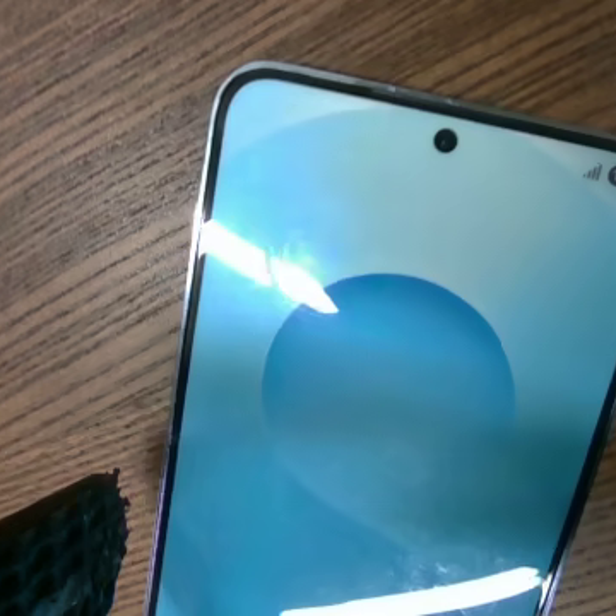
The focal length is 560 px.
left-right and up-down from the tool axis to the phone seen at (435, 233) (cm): right by 0.8, then up by 4.4
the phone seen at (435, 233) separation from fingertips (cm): 4.7
